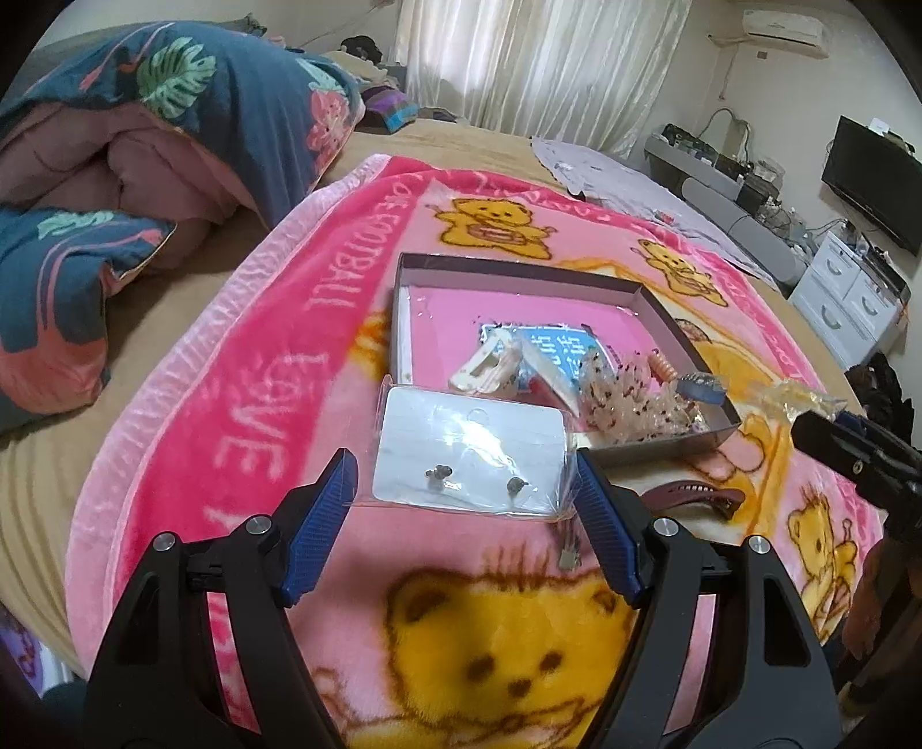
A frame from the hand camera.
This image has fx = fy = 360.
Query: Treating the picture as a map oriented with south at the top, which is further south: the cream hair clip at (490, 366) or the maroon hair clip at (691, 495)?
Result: The cream hair clip
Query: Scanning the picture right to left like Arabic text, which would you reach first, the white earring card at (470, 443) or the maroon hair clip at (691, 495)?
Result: The maroon hair clip
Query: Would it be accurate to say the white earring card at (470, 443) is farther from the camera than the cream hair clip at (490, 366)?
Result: No
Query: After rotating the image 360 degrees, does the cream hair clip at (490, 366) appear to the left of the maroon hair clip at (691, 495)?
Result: Yes
